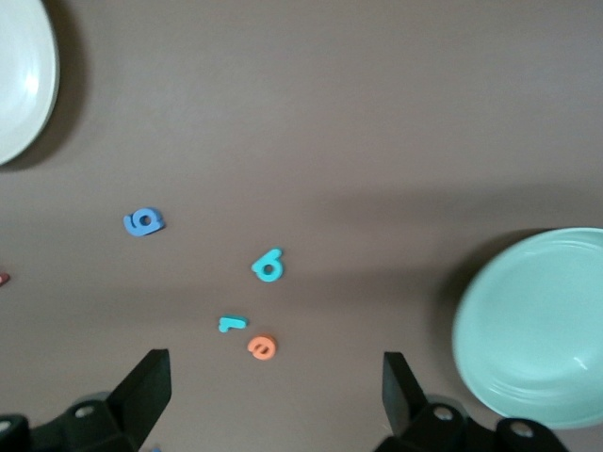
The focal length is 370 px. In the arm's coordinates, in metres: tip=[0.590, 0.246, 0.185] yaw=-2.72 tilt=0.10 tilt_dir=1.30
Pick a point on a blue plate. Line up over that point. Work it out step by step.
Blue plate: at (529, 331)
Going straight down, the gripper lands at: (303, 251)
Error right in the image ≈ 0.218 m
Error up in the image ≈ -0.079 m
Image right, in the arm's axes = (cos(yaw), sin(yaw)) = (cos(-2.72), sin(-2.72)) = (-0.912, -0.409)
Image up, in the arm's axes = (-sin(yaw), cos(yaw)) = (0.409, -0.912)
Move = error right · image right + error up · image up = 0.218 · (-0.912, -0.409) + (-0.079) · (0.409, -0.912) = (-0.231, -0.017) m
Target = tip + move = (0.590, 0.246) + (-0.231, -0.017) = (0.359, 0.229) m
Distance to move = √((-0.231)² + (-0.017)²) = 0.232 m
Lined up before moving (within 0.02 m)? 0.232 ≥ 0.02, so no
